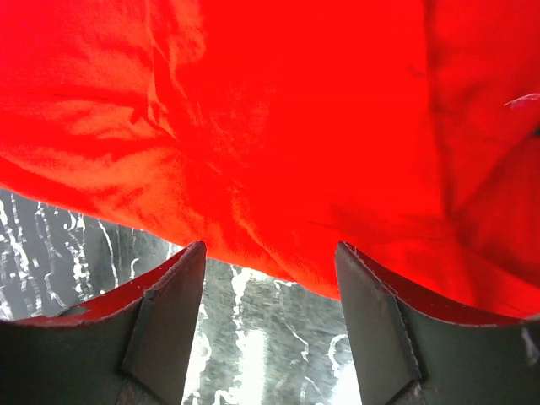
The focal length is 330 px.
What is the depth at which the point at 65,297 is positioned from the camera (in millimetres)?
365

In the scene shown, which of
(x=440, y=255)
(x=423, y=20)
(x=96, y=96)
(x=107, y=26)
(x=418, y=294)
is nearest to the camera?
(x=418, y=294)

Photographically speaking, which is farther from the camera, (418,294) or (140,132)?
(140,132)

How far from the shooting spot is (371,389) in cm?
9.8

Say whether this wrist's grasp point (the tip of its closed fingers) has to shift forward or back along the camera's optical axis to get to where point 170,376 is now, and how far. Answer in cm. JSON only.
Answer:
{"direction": "back", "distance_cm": 5.0}

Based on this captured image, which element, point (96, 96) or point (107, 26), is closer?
point (107, 26)

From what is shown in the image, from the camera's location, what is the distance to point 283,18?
18.3 centimetres

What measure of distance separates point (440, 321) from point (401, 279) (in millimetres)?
39

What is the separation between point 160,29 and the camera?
0.701ft

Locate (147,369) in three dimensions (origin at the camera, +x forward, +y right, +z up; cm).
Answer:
(8.1, -3.1, -4.1)

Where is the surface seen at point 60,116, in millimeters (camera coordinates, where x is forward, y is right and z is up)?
(273, -178, 75)

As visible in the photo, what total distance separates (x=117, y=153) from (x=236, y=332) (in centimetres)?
17.4

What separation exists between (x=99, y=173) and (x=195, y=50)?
133 mm

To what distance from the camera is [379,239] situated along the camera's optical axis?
7.62 inches

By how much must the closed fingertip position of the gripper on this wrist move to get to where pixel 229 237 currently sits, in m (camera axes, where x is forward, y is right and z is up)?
(0.075, -0.028, -0.002)

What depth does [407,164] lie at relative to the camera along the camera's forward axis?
17.7 centimetres

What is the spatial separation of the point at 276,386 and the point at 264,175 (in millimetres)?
181

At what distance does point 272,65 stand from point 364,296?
14.7 cm

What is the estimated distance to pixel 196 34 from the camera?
0.204m

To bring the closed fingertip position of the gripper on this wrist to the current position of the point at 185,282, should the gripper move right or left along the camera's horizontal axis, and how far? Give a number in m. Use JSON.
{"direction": "left", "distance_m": 0.029}

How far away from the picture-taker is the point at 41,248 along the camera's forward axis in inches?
13.94

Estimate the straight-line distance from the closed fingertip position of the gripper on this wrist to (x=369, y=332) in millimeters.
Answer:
62

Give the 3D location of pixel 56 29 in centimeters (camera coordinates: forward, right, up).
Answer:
(25.2, -16.8, 13.6)

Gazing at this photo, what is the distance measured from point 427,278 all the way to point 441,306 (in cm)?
12.1

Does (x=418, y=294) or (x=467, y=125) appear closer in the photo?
(x=418, y=294)

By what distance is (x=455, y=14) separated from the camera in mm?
150

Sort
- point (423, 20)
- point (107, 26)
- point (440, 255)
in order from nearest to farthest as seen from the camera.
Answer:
point (423, 20), point (440, 255), point (107, 26)
